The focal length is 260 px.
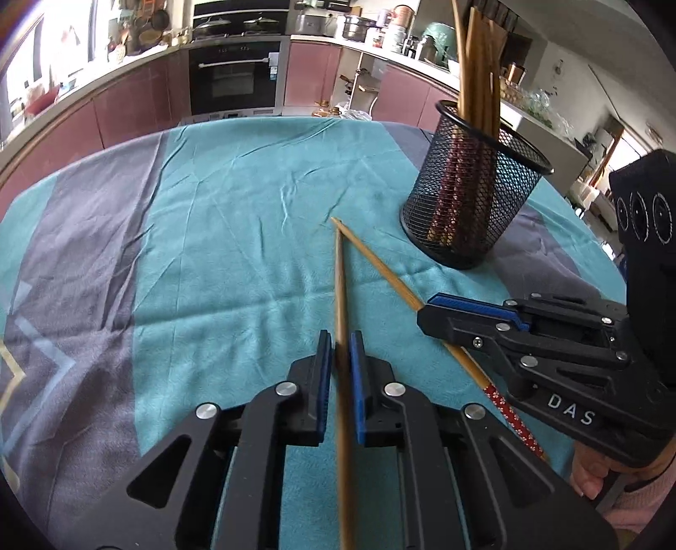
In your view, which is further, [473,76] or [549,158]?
[549,158]

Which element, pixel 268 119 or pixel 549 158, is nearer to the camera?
pixel 268 119

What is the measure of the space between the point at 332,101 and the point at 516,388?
6.938 ft

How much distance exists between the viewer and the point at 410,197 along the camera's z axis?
0.598 feet

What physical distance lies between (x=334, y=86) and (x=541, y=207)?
1912 millimetres

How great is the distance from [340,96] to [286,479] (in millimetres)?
2012

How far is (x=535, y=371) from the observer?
0.064m

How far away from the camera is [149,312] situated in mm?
113

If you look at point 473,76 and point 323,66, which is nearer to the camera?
point 473,76

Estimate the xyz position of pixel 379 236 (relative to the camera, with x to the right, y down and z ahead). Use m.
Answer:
(0.027, -0.026, 0.177)

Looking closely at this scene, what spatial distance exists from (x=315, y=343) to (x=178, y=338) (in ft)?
0.232

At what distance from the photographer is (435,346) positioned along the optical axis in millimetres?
134

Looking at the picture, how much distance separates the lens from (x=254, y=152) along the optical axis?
0.217 metres

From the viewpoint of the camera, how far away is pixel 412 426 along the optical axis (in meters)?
0.060

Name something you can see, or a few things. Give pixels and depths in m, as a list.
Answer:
- tabletop [237,237]: 0.155 m

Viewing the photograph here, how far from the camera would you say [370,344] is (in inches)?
5.07

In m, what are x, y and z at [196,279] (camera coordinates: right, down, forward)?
(-0.082, 0.003, 0.132)

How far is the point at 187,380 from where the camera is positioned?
99 millimetres
